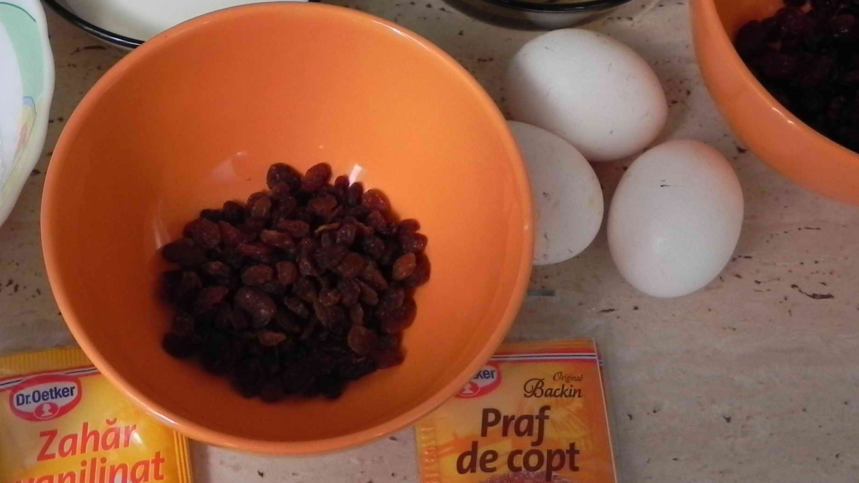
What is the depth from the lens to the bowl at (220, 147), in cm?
40.8
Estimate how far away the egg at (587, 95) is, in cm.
45.3
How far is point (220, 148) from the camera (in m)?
0.371
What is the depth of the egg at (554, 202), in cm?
43.5
